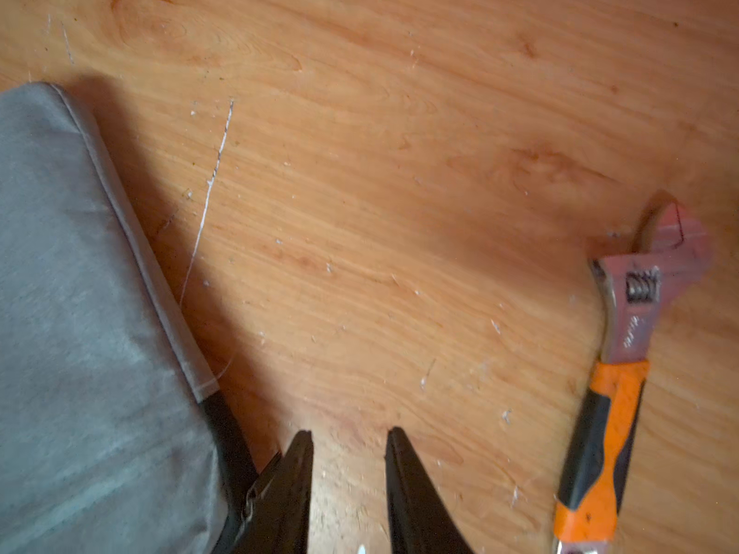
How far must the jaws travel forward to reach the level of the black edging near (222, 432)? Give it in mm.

62mm

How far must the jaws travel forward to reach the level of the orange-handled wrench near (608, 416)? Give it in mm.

59mm

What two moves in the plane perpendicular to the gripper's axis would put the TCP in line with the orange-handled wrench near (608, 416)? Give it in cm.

right: 14.1cm / down: 5.6cm

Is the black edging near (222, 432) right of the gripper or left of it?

left

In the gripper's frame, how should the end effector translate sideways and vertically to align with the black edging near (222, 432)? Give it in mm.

left: 77mm / down: 74mm

